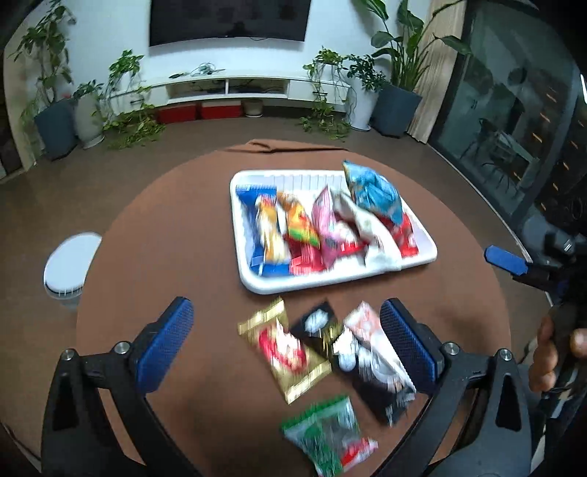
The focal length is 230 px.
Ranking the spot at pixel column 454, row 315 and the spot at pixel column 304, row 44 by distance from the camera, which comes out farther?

the spot at pixel column 304, row 44

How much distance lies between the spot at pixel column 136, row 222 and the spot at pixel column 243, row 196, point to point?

191 millimetres

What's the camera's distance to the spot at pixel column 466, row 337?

244 millimetres

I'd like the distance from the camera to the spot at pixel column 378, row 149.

1852 millimetres

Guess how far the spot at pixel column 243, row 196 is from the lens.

322 millimetres

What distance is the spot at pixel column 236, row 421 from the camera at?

169 millimetres

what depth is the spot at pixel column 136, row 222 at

320 millimetres

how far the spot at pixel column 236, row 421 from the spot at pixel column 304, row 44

2394 millimetres

